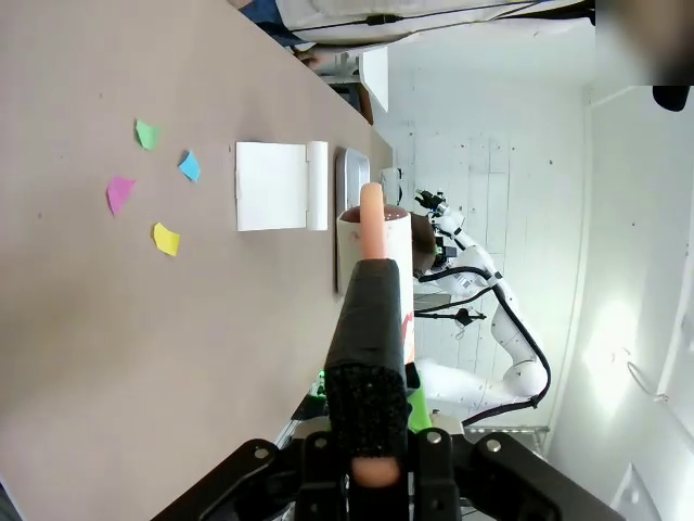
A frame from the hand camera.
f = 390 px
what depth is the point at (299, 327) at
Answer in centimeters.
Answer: approximately 67.7 cm
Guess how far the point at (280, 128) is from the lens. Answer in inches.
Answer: approximately 21.3 in
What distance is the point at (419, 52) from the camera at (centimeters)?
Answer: approximately 356.9 cm
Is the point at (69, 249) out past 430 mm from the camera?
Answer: no
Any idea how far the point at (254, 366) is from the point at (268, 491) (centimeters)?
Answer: approximately 42.3 cm
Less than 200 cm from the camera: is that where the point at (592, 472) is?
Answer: no
